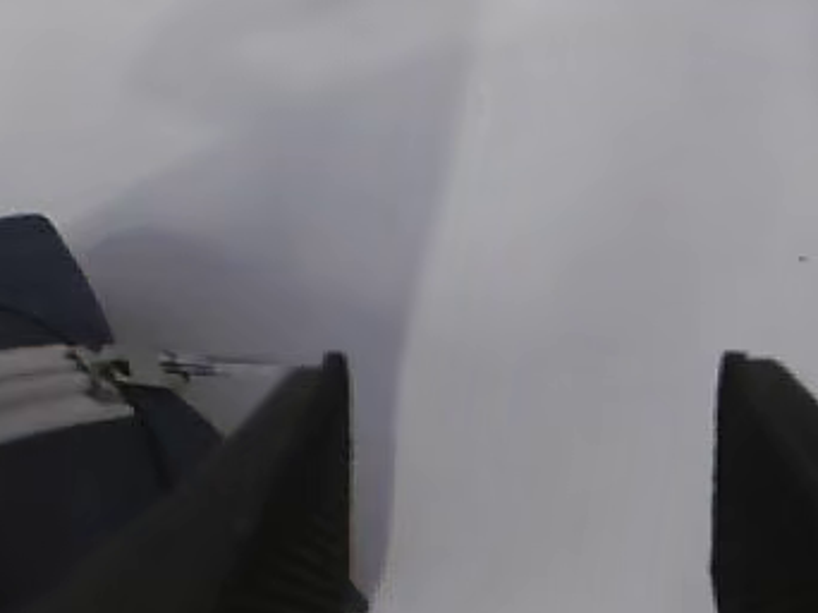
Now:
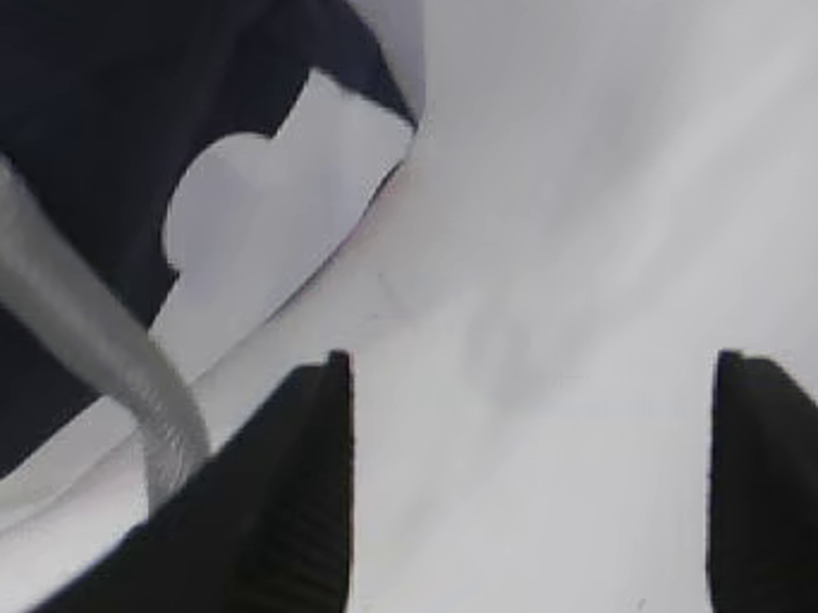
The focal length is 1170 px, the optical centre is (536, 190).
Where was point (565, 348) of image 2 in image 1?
out of view
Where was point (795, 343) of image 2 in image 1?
out of view
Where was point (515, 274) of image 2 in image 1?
out of view
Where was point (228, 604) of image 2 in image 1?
on the gripper
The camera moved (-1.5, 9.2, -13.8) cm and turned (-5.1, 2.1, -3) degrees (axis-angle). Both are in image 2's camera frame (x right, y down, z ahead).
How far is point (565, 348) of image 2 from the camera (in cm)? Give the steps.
Match in image 1: out of view, so can't triangulate
Depth ~ 40.3 cm
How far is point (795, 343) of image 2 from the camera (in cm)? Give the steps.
Match in image 1: out of view, so can't triangulate
Depth ~ 39.3 cm
